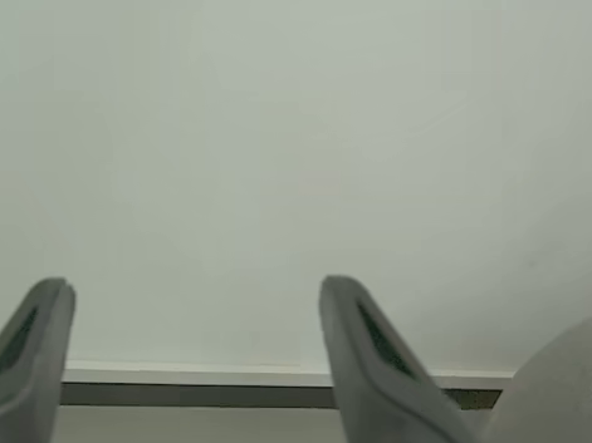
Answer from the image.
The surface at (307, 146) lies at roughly 0.69 meters from the camera.
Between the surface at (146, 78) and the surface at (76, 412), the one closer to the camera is the surface at (146, 78).
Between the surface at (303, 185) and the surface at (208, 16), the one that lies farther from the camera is the surface at (303, 185).
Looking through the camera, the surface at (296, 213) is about 0.72 meters away.
